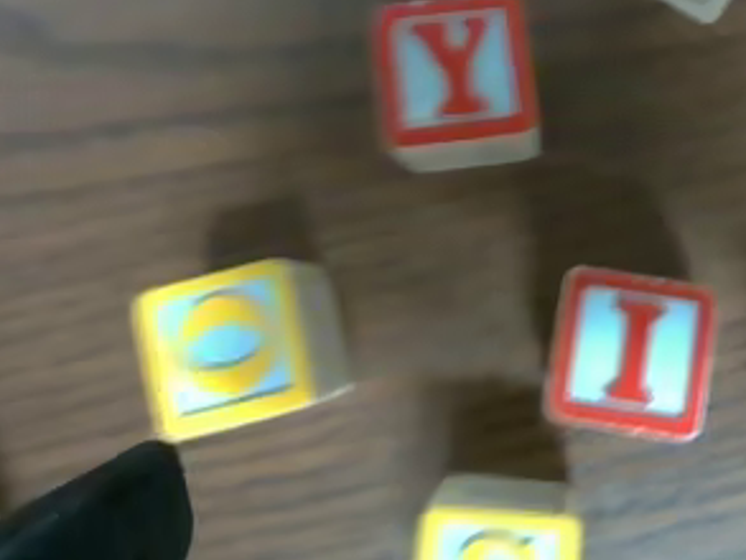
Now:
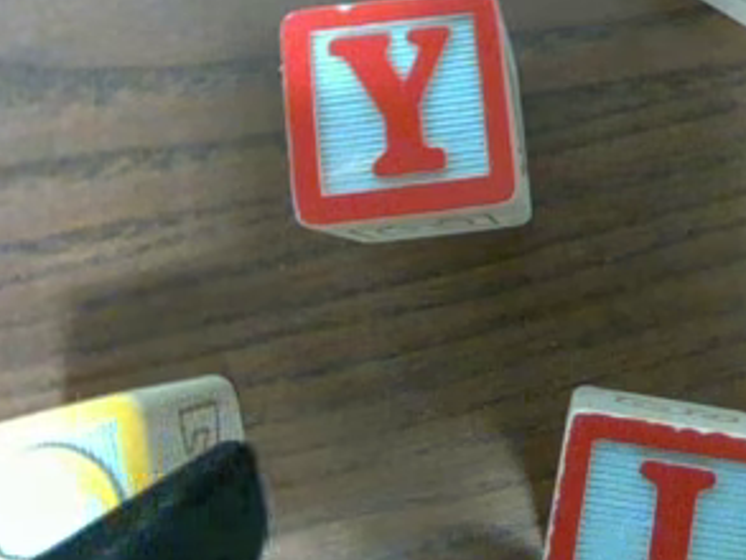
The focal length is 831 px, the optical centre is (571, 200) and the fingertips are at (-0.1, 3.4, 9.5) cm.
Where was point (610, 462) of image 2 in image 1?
[595, 298]
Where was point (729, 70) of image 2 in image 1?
[681, 49]
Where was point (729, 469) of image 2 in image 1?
[673, 303]
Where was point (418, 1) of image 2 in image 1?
out of view
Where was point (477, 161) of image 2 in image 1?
[508, 106]
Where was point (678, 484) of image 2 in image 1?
[639, 314]
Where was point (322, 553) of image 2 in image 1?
[391, 392]
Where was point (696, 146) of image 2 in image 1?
[657, 103]
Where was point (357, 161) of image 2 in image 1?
[427, 105]
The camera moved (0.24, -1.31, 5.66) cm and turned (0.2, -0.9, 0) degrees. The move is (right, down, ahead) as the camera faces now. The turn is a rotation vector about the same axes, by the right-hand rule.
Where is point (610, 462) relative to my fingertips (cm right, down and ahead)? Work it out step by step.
In image 1: (595, 298)
Lens distortion: small
Without the rotation = (595, 298) rotated by (-0.2, 0.9, 0) degrees = (608, 301)
Parallax in y = 301 - 462 = -161 px
Pixels from centre = 301 - 200 = 101 px
Depth = (focal length × move down - pixels from centre × move ahead) / parallax = (831 × (-1.31) - 101 × 5.66) / (-161) = (-1088.61 - 571.66) / (-161) = -1660.27 / (-161) = 10.3 cm
Right of the camera = (x - centre x) × depth / focal length = (610 - 571) × 10.3 / 831 = 0.5 cm
Down from the camera = (y - centre y) × depth / focal length = (462 - 200) × 10.3 / 831 = 3.2 cm
From the fingertips = (right, down, depth) - fingertips = (0.5, 3.2, 10.3) - (-0.1, 3.4, 9.5) = (0.6, -0.2, 0.8) cm
Between the fingers? maybe
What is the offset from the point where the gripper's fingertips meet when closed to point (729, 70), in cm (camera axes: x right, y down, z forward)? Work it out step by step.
In image 1: (681, 49)
Lens distortion: small
Without the rotation = (681, 49) rotated by (-0.2, 0.9, 0) degrees = (694, 52)
Parallax in x = 694 - 729 = -35 px
Pixels from centre = 694 - 571 = 123 px
Depth = (focal length × move right - pixels from centre × move ahead) / parallax = (831 × 0.24 - 123 × 5.66) / (-35) = (199.44 - 696.18) / (-35) = -496.74 / (-35) = 14.2 cm
Right of the camera = (x - centre x) × depth / focal length = (729 - 571) × 14.2 / 831 = 2.7 cm
Down from the camera = (y - centre y) × depth / focal length = (70 - 200) × 14.2 / 831 = -2.2 cm
From the fingertips = (right, down, depth) - fingertips = (2.7, -2.2, 14.2) - (-0.1, 3.4, 9.5) = (2.8, -5.6, 4.7) cm
Between the fingers? no
